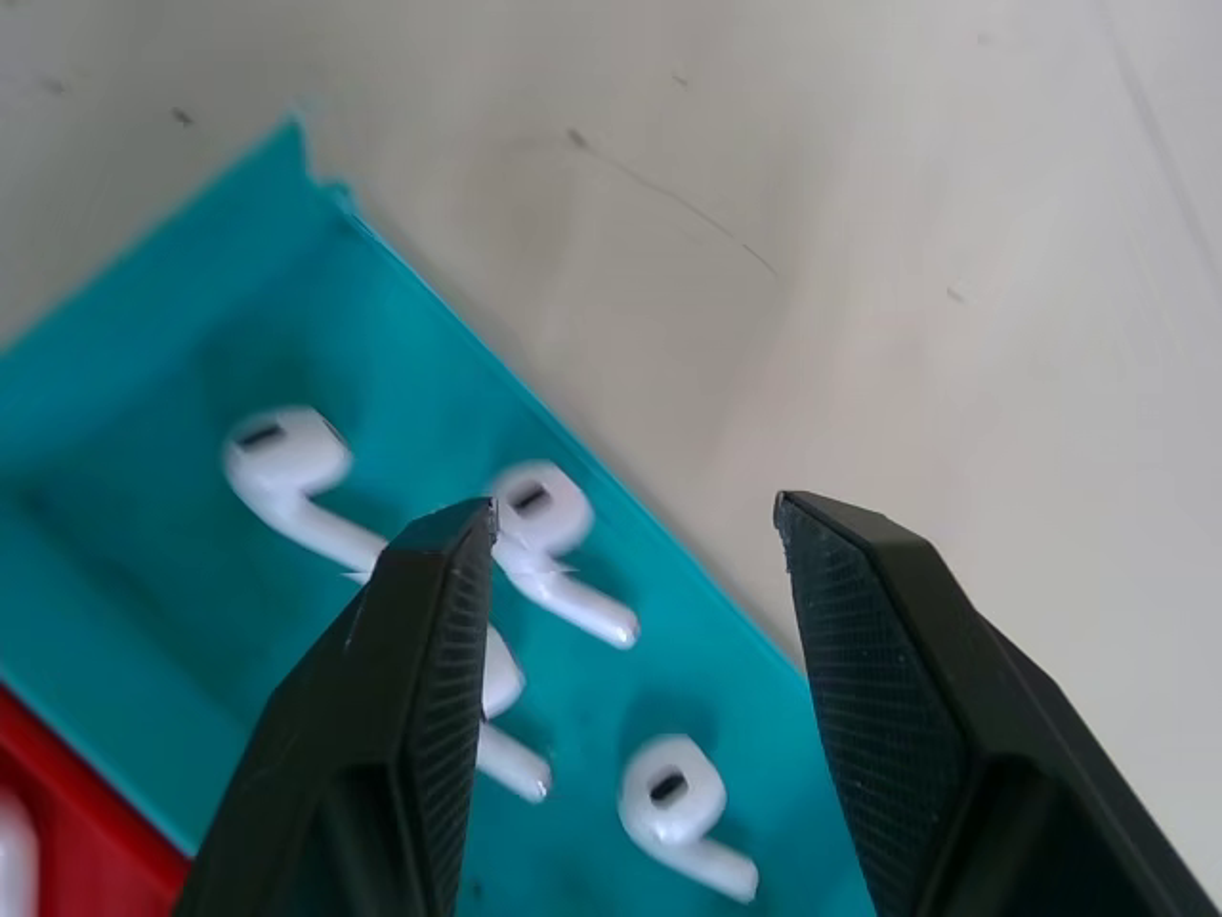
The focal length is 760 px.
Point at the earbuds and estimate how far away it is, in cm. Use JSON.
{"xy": [537, 568], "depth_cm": 13.1}
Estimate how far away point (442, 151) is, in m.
0.145
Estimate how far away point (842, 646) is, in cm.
8.1
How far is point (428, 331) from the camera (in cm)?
13.5
